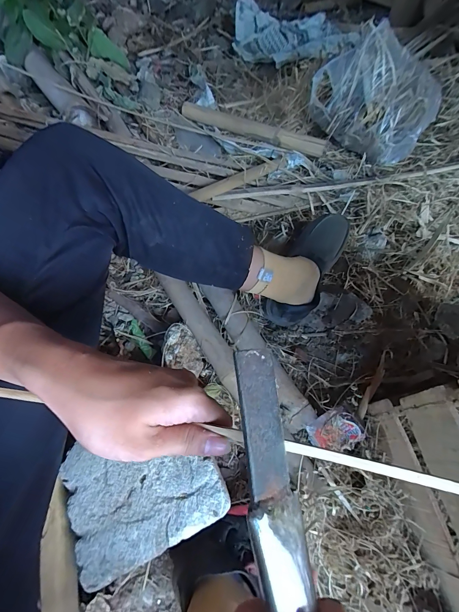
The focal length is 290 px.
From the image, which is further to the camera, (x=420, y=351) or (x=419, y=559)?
(x=420, y=351)

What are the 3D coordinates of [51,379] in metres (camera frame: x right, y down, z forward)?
(-0.113, 0.047, 0.184)

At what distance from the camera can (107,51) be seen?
2.826 feet

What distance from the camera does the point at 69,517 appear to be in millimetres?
371

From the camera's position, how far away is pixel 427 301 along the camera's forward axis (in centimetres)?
62.2

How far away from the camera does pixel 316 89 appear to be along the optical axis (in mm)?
770

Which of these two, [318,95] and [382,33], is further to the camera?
[318,95]

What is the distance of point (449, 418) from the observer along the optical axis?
331 mm

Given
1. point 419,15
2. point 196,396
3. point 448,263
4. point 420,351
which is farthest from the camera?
point 419,15

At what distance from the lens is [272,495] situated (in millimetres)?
176

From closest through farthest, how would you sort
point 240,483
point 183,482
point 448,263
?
point 183,482 → point 240,483 → point 448,263

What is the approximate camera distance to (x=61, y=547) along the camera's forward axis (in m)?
0.37

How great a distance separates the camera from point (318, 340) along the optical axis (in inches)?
24.04

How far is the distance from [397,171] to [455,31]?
0.78 meters

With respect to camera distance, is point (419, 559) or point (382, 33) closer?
point (419, 559)

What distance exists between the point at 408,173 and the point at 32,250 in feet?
2.68

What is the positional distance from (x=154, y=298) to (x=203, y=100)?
685 millimetres

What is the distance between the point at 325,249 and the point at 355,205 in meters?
0.20

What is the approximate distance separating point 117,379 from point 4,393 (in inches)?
5.54

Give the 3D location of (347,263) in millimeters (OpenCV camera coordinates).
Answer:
(276, -100, 674)

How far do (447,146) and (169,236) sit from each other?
818 mm

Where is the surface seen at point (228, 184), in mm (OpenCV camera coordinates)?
(-1, -288, 683)

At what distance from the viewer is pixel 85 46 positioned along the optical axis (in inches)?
33.01
